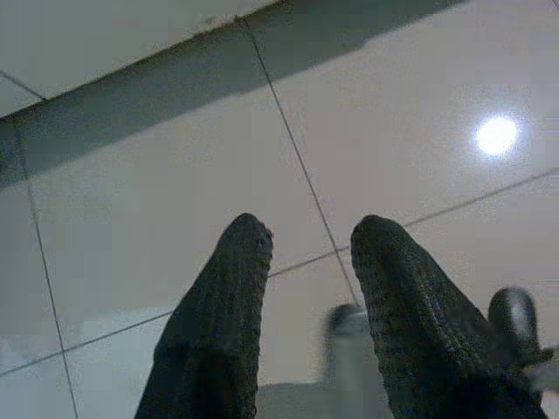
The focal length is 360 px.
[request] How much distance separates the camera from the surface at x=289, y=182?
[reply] 694 millimeters
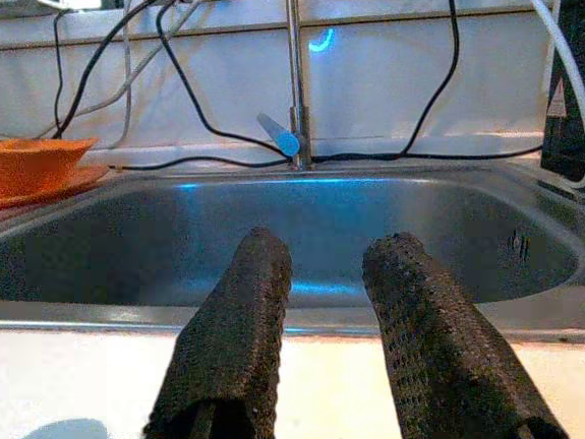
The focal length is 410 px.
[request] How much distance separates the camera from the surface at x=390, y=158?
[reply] 598 millimeters
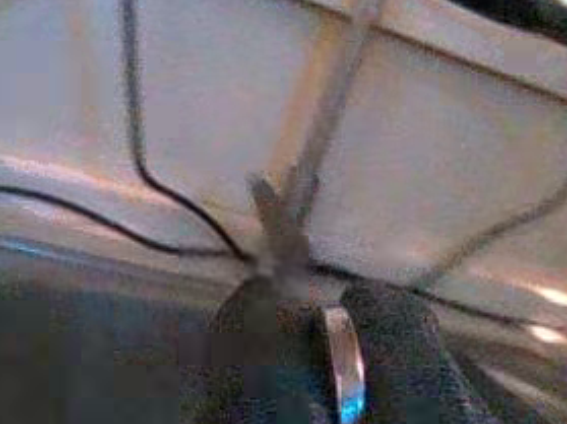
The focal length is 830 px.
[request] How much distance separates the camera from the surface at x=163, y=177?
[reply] 600 millimeters
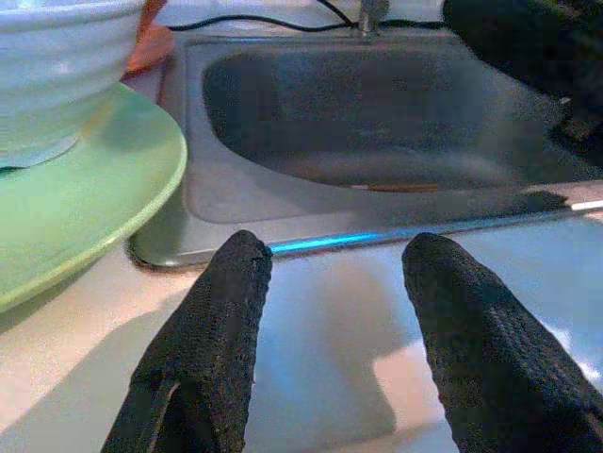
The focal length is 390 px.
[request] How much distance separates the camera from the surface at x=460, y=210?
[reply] 175 millimeters
